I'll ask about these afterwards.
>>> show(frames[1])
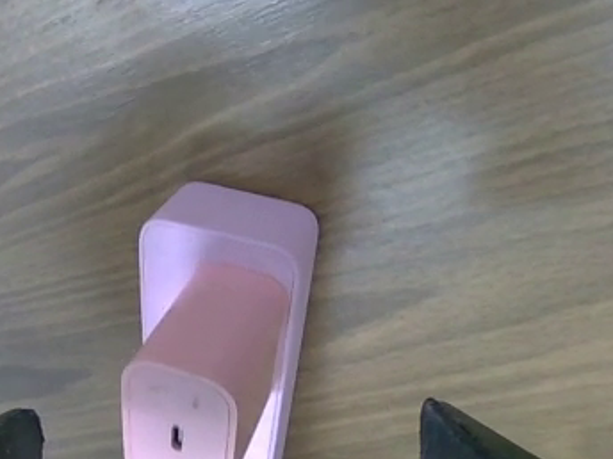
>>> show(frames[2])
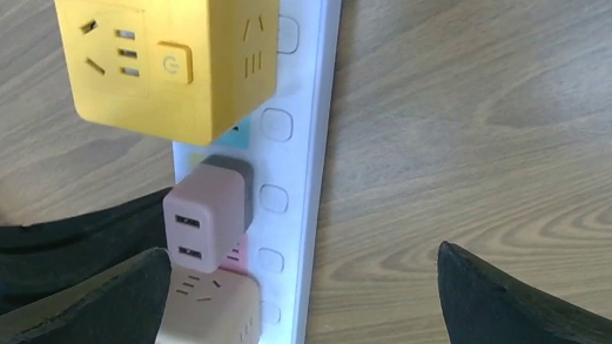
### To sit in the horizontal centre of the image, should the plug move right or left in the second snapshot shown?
right

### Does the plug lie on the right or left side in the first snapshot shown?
left

